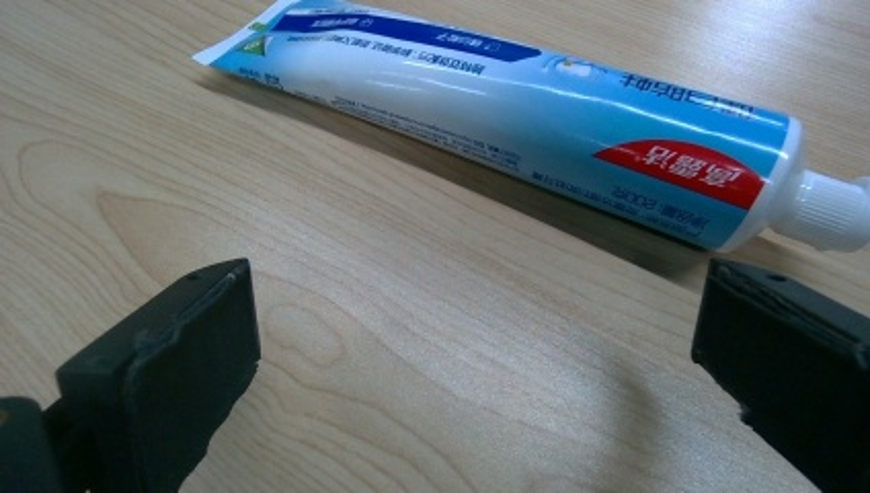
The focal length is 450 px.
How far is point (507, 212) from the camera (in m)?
0.14
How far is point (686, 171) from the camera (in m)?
0.11
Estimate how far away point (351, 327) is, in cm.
12.0
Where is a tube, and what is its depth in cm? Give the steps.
Pixel: (513, 107)
Edge pixels: (523, 179), (557, 52)
Span in pixels = sqrt((557 - 523)^2 + (179 - 52)^2) = 131 px
Actual span: about 3.6 cm
Distance from the camera = focal length * actual span / span in pixels = 450 * 3.6 / 131 = 12.4 cm
